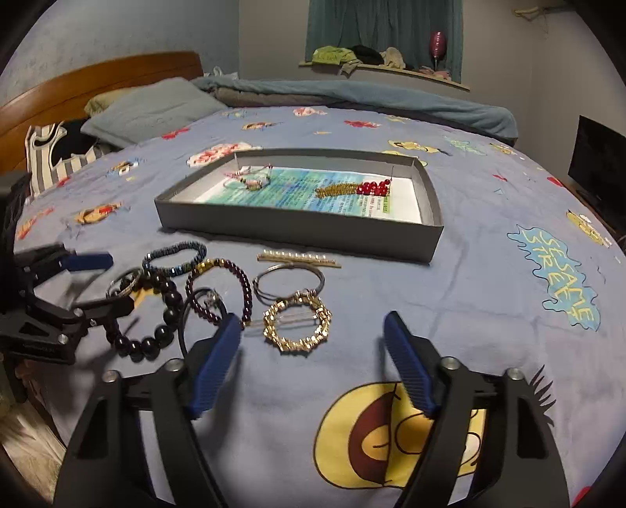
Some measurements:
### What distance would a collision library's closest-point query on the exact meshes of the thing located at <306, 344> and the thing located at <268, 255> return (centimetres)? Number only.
3.4

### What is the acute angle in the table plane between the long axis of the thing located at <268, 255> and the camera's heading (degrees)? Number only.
77

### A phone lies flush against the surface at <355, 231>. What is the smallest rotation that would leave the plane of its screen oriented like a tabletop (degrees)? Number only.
89

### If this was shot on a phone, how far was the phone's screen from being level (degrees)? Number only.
50

